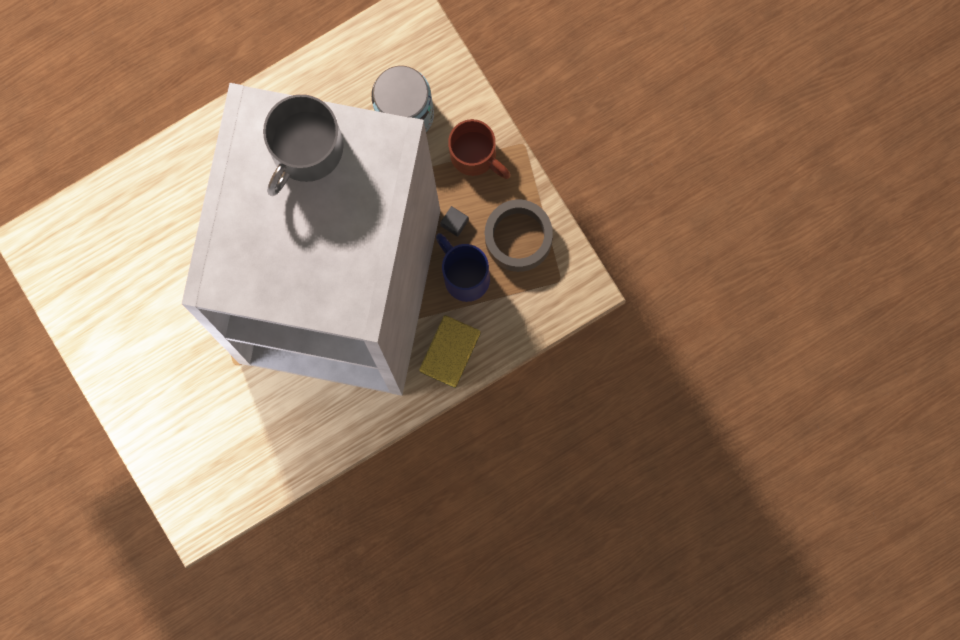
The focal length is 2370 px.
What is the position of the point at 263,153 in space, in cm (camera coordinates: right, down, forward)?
(-26.8, -20.6, 294.0)

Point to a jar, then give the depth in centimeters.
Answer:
(403, 94), 342.0 centimeters

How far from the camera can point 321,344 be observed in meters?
3.199

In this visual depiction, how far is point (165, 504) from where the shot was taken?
3.484m

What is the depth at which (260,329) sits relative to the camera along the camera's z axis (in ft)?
10.511

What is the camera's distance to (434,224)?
347.2 centimetres

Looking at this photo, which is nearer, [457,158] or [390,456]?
[457,158]

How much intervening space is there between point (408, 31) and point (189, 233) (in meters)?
0.448

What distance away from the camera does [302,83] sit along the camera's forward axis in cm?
356.9

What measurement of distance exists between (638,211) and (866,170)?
1.343 feet

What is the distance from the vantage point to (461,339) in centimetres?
348.6

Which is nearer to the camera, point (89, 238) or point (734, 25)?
point (89, 238)

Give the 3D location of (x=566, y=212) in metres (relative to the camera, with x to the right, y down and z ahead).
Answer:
(0.129, -0.160, 3.534)

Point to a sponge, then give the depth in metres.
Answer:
[450,351], 3.484 metres

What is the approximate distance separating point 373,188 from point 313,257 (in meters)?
0.113

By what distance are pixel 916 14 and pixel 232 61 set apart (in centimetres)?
122.3

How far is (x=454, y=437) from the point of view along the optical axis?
162.89 inches

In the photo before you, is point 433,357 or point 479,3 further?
point 479,3

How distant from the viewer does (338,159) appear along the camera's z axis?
9.589ft
